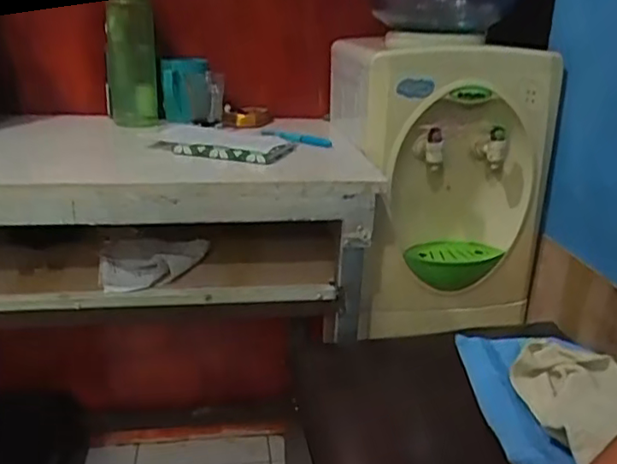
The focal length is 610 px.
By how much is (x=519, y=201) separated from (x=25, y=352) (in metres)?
1.022

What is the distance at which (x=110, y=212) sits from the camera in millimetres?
728

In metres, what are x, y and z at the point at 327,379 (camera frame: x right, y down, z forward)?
(0.026, 0.199, 0.819)

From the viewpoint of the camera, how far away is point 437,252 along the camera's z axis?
104.5 centimetres

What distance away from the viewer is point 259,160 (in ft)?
2.858

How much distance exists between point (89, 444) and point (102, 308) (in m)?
0.764

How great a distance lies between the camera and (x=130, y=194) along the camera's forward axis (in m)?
0.744

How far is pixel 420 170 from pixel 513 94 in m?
0.187

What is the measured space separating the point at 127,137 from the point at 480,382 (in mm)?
635

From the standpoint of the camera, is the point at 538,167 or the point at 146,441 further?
the point at 146,441

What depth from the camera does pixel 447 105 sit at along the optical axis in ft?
3.157

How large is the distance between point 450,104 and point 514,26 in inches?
6.92

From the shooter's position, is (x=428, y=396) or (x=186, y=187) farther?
(x=428, y=396)

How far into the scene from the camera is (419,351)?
2.773ft

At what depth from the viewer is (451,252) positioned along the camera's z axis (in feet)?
3.434

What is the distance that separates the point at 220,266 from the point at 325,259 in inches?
6.34

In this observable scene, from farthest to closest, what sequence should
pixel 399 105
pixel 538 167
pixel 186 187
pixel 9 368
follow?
pixel 9 368
pixel 538 167
pixel 399 105
pixel 186 187

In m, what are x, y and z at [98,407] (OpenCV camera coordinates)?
(-0.482, 0.404, 1.397)

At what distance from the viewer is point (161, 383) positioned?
1.385 metres

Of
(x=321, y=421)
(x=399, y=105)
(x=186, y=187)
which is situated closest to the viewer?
(x=186, y=187)

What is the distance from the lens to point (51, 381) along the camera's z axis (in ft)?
4.368

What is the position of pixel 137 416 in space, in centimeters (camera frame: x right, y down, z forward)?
(-40.2, 43.2, 142.6)

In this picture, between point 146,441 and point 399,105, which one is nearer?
point 399,105
